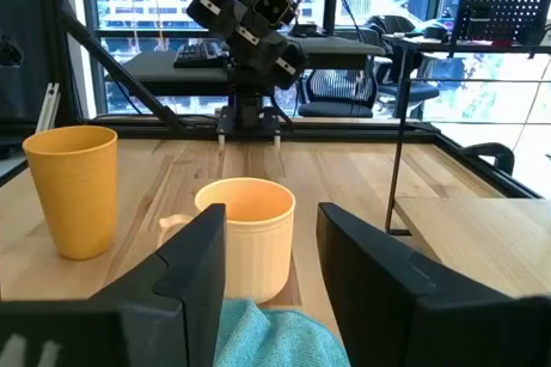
1. The cup at (x=79, y=170) sits on which side of the fingers, left or right?
[a] left
[b] right
a
2. How far do you have to raise or lower the gripper, in its own frame, to point straight at the blue cloth at (x=268, y=337)?
[a] down by 18.1 centimeters
[b] up by 18.1 centimeters
a
3. How far ahead of the fingertips, along the gripper's axis, is the blue cloth at (x=268, y=337)?
[a] 5.3 centimeters
[b] 13.2 centimeters
[c] 8.4 centimeters
[d] 20.8 centimeters
b
4. How far is it, along the gripper's heading, from the fingertips to the cup at (x=79, y=170)?
[a] 14.5 centimeters
[b] 5.9 centimeters
[c] 9.2 centimeters
[d] 22.7 centimeters
d
